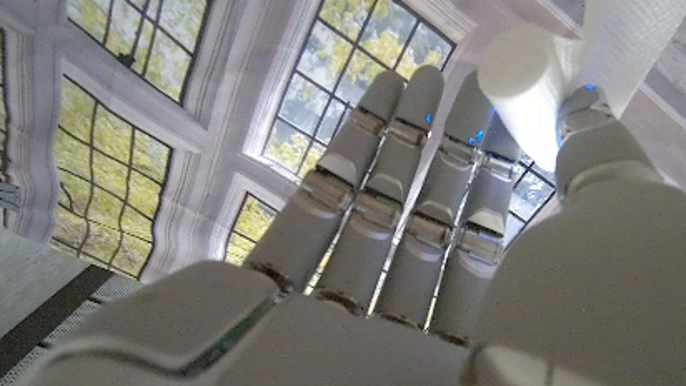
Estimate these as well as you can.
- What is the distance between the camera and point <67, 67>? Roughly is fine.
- approximately 606 millimeters
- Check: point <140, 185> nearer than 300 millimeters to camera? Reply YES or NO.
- NO
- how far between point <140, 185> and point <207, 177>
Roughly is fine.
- approximately 119 millimeters
